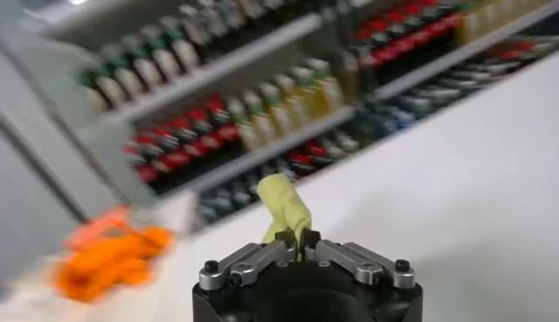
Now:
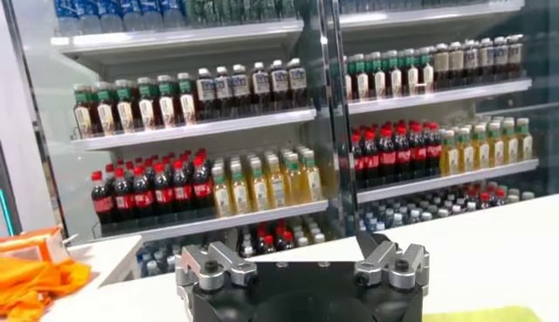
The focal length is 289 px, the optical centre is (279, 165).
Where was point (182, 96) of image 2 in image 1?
[179, 47]
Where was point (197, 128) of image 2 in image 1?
[206, 74]
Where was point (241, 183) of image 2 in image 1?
[262, 114]
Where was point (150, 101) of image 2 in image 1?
[149, 61]
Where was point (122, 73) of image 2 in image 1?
[107, 39]
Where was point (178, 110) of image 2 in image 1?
[178, 61]
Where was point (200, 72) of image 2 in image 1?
[182, 9]
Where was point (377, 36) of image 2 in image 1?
out of view
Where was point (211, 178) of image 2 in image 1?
[232, 119]
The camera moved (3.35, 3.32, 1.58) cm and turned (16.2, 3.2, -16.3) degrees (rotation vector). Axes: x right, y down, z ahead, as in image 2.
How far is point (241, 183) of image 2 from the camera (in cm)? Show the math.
In image 1: (262, 114)
Lens distortion: small
Without the rotation = (262, 114) rotated by (-16.2, -3.2, 16.3) degrees = (249, 190)
Shift in x = 249 - 241 = 8 px, too small to triangulate
Depth by eye ~ 110.1 cm
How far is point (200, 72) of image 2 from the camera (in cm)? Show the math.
In image 1: (182, 9)
Lens distortion: small
Without the rotation = (182, 9) rotated by (-16.2, -3.2, 16.3) degrees = (208, 80)
Shift in x = 208 - 200 = 8 px, too small to triangulate
Depth by eye ~ 104.9 cm
